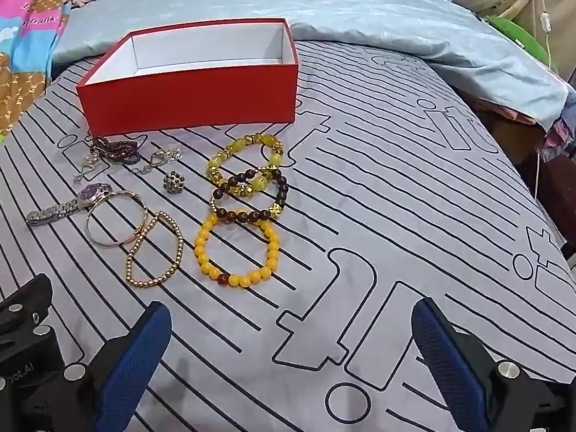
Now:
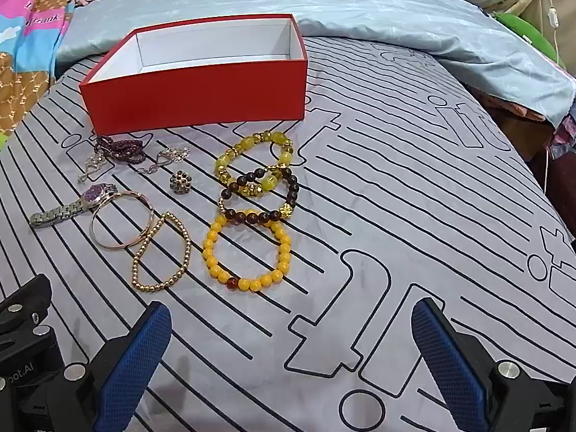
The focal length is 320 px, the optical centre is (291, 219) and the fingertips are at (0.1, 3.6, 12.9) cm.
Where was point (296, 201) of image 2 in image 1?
[285, 201]
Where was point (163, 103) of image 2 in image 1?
[157, 105]
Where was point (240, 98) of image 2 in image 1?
[232, 101]
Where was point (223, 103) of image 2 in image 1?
[215, 105]
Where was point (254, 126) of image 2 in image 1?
[245, 129]
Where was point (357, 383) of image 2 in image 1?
[343, 377]
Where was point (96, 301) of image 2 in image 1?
[93, 299]
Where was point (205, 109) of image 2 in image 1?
[198, 111]
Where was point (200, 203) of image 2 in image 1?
[192, 202]
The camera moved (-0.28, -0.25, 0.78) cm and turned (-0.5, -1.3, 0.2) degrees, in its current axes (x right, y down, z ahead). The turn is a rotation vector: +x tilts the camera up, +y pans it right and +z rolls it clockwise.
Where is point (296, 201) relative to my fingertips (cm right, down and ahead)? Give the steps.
In image 1: (285, 201)
Lens distortion: small
Corrected for the turn = (285, 201) rotated by (0.5, 1.3, -0.2) degrees = (292, 198)
Disparity in x = 292 − 296 = -4 px, too small to triangulate
Depth ≈ 24.7 cm
Right of the camera = (x − centre x) × depth / focal length = (296 − 291) × 24.7 / 320 = 0.4 cm
Down from the camera = (y − centre y) × depth / focal length = (201 − 219) × 24.7 / 320 = -1.4 cm
From the fingertips = (right, down, depth) − fingertips = (0.4, -1.4, 24.7) − (0.1, 3.6, 12.9) = (0.3, -5.0, 11.8) cm
Would the fingertips close on that exact spot? no
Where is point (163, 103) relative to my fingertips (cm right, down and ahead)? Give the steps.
In image 1: (157, 105)
Lens distortion: too large to triangulate
Depth ≈ 27.8 cm
Right of the camera ≈ -12.5 cm
Down from the camera ≈ -11.2 cm
From the fingertips = (right, down, depth) − fingertips = (-12.5, -11.2, 27.8) − (0.1, 3.6, 12.9) = (-12.6, -14.8, 14.9) cm
Would the fingertips close on that exact spot? no
